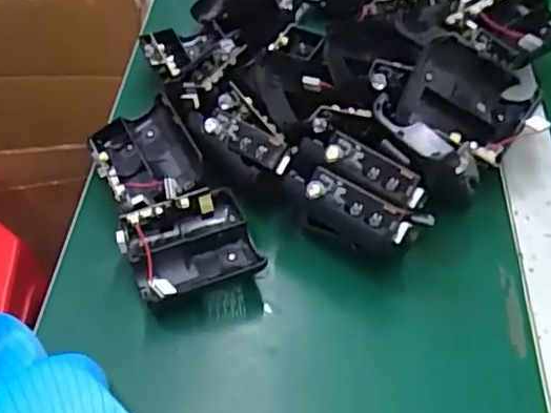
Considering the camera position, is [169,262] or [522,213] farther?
[522,213]

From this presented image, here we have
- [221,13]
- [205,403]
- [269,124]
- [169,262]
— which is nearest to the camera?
[205,403]

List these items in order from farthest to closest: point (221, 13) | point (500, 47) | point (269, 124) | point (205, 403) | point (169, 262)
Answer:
point (221, 13)
point (500, 47)
point (269, 124)
point (169, 262)
point (205, 403)

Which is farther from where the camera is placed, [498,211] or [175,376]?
[498,211]

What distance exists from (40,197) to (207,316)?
484mm

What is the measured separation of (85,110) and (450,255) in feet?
3.18

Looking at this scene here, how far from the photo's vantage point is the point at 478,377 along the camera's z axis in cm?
39.7

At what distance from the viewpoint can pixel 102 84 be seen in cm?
120.4

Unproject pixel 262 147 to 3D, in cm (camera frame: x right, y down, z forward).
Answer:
(-0.9, -3.8, 44.4)

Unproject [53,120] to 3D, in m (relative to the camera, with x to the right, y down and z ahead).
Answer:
(-0.441, -0.172, 1.305)

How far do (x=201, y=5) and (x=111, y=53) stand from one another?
56.3 cm

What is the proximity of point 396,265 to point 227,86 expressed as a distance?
0.545ft

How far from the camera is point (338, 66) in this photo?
494mm

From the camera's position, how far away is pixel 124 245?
418 millimetres

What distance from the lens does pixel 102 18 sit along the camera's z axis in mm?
1093

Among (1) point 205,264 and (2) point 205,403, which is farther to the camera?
(1) point 205,264

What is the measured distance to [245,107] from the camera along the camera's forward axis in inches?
18.66

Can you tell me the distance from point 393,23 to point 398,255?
173 millimetres

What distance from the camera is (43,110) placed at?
50.57 inches

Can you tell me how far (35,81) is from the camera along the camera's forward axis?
1.22 metres

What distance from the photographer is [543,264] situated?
1.507 feet

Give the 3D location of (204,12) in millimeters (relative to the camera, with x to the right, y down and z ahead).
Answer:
(-65, -175, 616)

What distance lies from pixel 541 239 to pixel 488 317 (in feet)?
0.26
